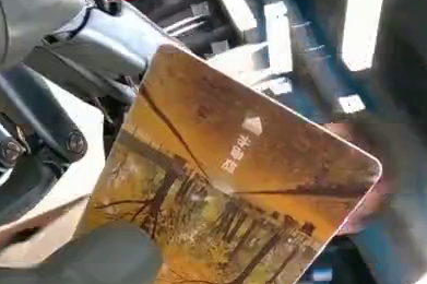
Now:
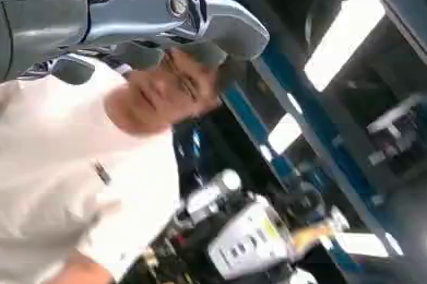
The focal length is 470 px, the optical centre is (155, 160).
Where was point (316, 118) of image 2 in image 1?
out of view
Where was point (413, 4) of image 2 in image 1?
out of view
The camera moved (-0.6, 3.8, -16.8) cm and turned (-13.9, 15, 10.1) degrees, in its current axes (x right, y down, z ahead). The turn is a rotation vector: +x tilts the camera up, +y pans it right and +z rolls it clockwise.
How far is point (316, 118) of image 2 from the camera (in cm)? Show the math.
In image 1: out of view, so can't triangulate
Depth by eye ~ 391.9 cm
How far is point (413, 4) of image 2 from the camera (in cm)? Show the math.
In image 1: out of view, so can't triangulate
Depth by eye ~ 224.5 cm
